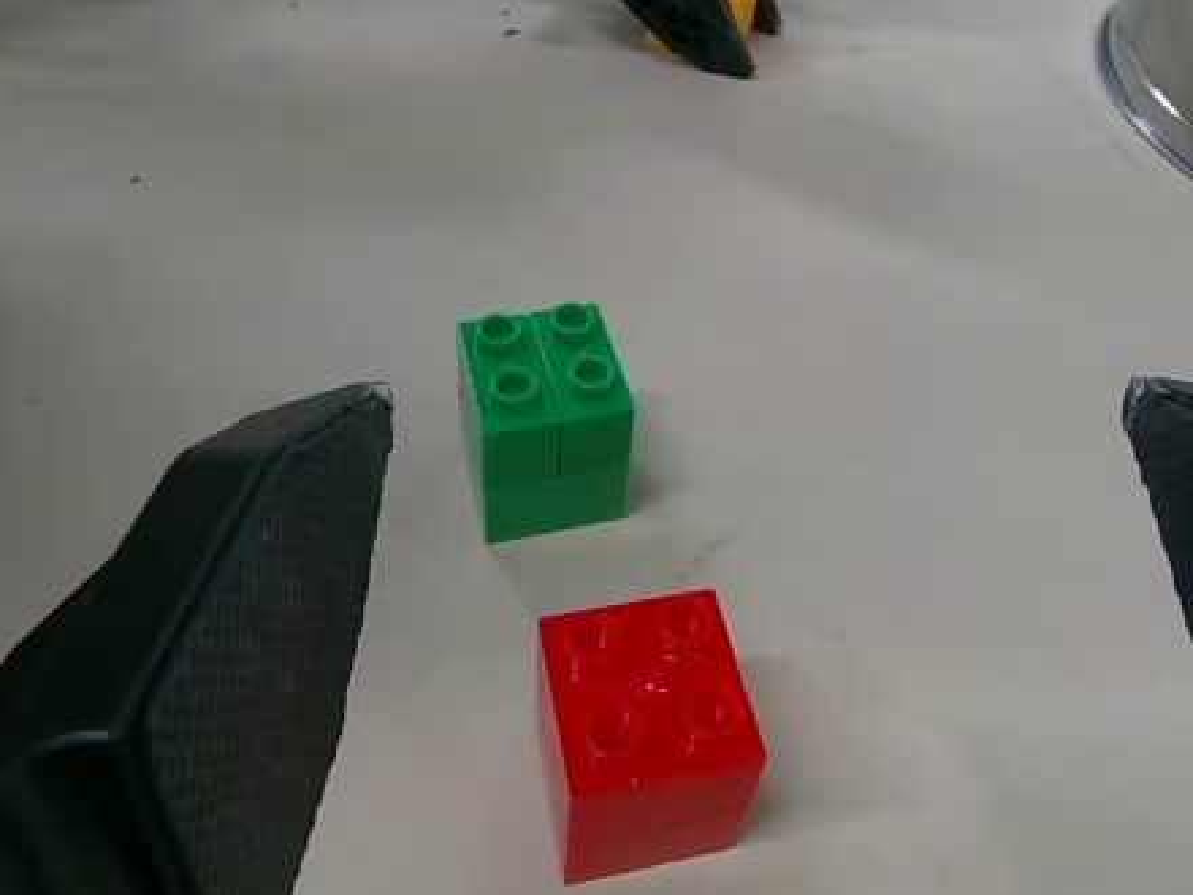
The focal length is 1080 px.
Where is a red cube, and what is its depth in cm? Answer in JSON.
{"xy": [652, 741], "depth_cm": 16.2}
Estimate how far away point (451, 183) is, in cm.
30.4
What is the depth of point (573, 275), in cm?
28.2
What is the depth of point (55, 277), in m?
0.261
